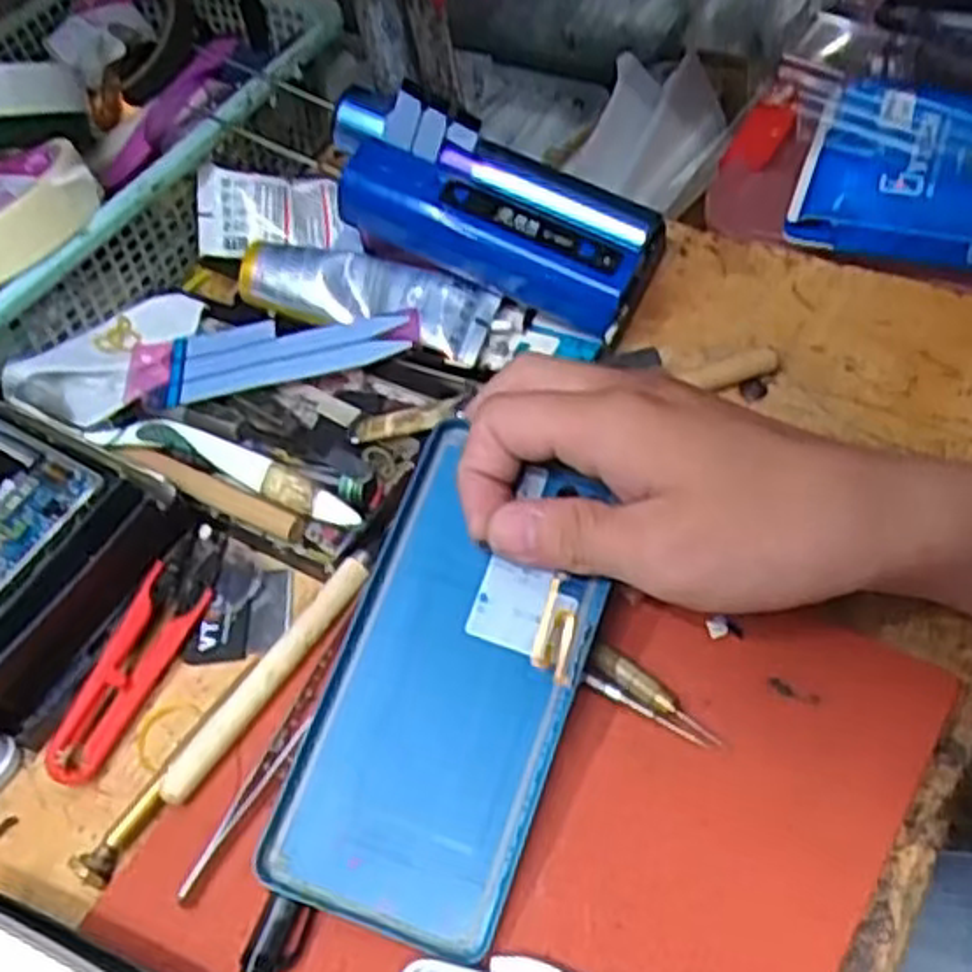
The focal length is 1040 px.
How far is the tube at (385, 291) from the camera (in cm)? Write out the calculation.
Opposite edges: (241, 260), (488, 331)
True size across the line of sight: about 11.4 cm
Size in the image = sqrt((488 - 241)^2 + (331 - 260)^2) = 257 px
Distance from the camera = focal length * true size / size in the image = 1040 * 11.4 / 257 = 46.1 cm
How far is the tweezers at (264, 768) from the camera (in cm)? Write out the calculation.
Opposite edges: (347, 627), (177, 901)
True size across the line of sight: about 10.7 cm
Size in the image = sqrt((347 - 177)^2 + (901 - 627)^2) = 322 px
Distance from the camera = focal length * true size / size in the image = 1040 * 10.7 / 322 = 34.6 cm
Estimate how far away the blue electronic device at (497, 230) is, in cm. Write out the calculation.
Opposite edges: (333, 120), (647, 285)
True size across the line of sight: about 15.3 cm
Size in the image = sqrt((647 - 333)^2 + (285 - 120)^2) = 355 px
Distance from the camera = focal length * true size / size in the image = 1040 * 15.3 / 355 = 44.8 cm
